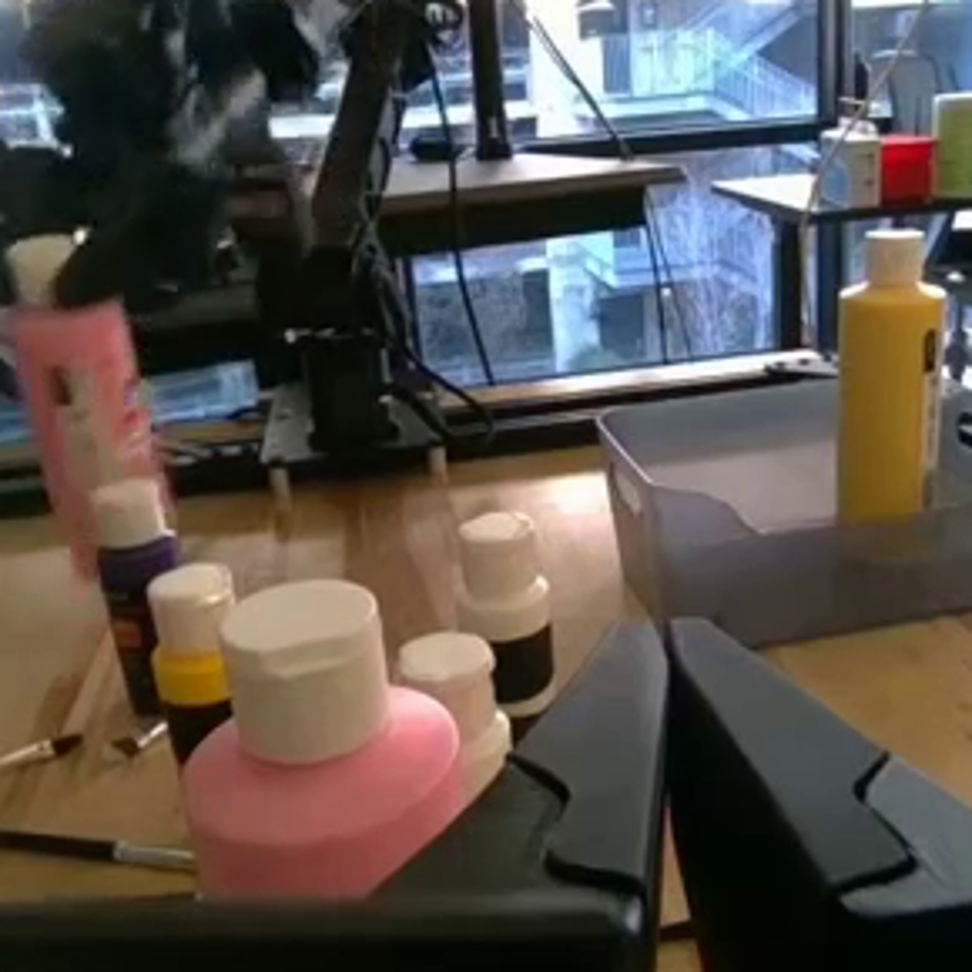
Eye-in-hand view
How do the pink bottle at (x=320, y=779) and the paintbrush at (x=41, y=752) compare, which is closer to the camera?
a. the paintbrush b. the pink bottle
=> b.
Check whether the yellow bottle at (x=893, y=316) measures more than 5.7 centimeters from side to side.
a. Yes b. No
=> b.
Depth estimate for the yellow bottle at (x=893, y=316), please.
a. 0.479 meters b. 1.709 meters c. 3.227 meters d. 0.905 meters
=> a.
